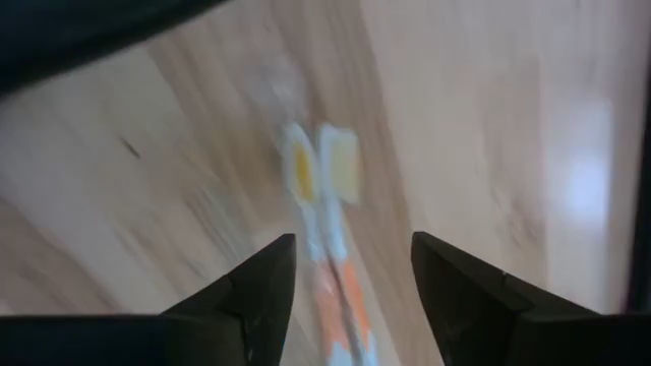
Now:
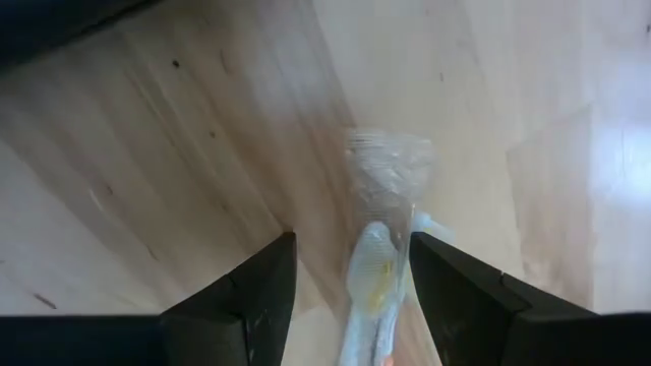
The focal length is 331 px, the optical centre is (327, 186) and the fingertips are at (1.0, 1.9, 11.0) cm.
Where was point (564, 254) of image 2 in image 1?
[522, 189]
